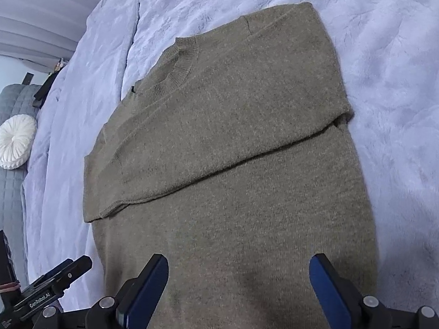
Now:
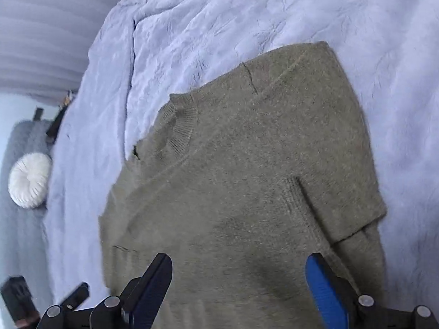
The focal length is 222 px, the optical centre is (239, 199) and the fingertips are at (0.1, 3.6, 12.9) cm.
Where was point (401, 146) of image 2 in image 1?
[365, 70]
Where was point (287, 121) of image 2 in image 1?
[275, 51]
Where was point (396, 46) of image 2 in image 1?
[367, 11]
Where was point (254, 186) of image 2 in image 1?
[243, 96]
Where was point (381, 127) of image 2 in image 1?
[349, 59]
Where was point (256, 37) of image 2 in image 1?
out of view
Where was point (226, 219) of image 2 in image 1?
[216, 125]
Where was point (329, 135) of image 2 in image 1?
[307, 60]
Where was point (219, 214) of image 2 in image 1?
[209, 122]
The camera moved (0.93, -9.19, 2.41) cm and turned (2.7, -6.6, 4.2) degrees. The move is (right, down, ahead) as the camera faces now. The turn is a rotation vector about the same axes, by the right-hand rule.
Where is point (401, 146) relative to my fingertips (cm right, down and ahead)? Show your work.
Match in image 1: (365, 70)
Lens distortion: too large to triangulate
Estimated depth ≈ 13.0 cm
Right of the camera ≈ 12.2 cm
Down from the camera ≈ -4.0 cm
From the fingertips = (right, down, depth) − fingertips = (12.2, -4.0, 13.0) − (0.1, 3.6, 12.9) = (12.1, -7.6, 0.1) cm
Is that point where the fingertips would close? no
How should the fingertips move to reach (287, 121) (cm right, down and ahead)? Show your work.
Match in image 1: (275, 51)
Lens distortion: too large to triangulate
Estimated depth ≈ 18.9 cm
Right of the camera ≈ 4.4 cm
Down from the camera ≈ -7.1 cm
From the fingertips = (right, down, depth) − fingertips = (4.4, -7.1, 18.9) − (0.1, 3.6, 12.9) = (4.3, -10.7, 6.0) cm
Is that point where the fingertips would close? no
